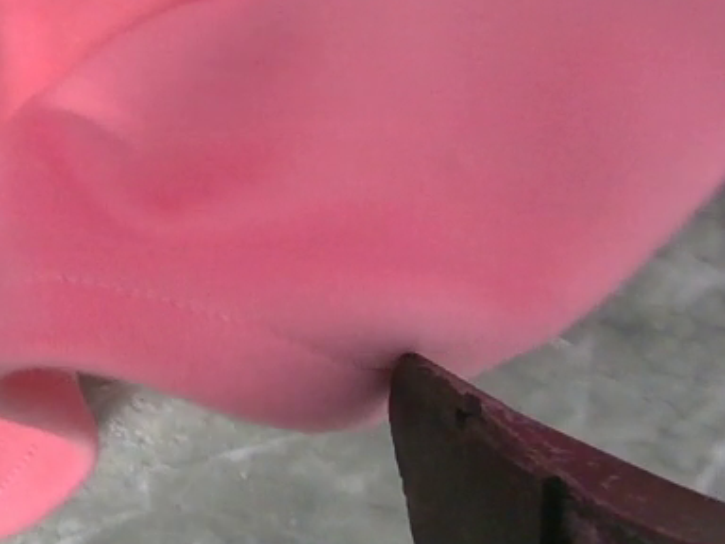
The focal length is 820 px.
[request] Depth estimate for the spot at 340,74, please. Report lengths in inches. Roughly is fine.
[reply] The camera is 6 in from the spot at 340,74.
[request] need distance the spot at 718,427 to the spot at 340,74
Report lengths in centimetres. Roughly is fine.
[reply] I get 14 cm.
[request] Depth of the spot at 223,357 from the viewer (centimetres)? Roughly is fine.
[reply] Its depth is about 14 cm.
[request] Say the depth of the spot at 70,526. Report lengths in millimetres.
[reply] 222 mm, roughly.
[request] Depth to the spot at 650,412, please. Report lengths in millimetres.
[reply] Estimated at 224 mm.
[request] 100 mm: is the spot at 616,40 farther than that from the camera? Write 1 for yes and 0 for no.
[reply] 1
